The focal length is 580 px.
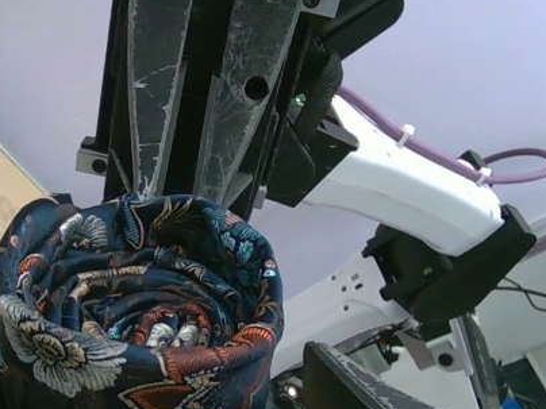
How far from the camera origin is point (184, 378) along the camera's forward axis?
0.311 ft

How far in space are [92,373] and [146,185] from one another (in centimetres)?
9.1

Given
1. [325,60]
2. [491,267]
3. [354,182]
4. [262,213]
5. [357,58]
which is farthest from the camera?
[262,213]

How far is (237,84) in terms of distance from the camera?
194 mm

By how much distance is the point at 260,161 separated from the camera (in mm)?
224

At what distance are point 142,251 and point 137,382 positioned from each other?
55 mm

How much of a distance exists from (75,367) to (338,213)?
2.591ft

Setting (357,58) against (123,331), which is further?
(357,58)

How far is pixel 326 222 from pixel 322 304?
1.070 feet

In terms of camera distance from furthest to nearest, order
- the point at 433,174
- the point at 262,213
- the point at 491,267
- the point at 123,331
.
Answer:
the point at 262,213, the point at 491,267, the point at 433,174, the point at 123,331

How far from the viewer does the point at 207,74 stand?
0.669ft

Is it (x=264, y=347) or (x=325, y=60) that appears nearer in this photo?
(x=264, y=347)

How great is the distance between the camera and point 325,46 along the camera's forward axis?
0.30 meters

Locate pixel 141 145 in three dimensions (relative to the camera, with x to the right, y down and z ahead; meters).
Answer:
(-0.041, -0.018, 0.180)

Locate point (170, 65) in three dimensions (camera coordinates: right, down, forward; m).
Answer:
(-0.033, -0.045, 0.189)

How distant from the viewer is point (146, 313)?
5.21 inches

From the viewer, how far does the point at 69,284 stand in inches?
5.15

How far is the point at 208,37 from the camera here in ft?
0.66

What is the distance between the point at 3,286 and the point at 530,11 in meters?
0.74

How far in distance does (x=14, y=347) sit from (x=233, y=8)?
13.6 centimetres

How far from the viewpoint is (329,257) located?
911mm

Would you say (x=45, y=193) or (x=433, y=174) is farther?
(x=45, y=193)

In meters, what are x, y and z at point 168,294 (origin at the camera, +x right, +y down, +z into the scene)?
(-0.025, 0.022, 0.137)
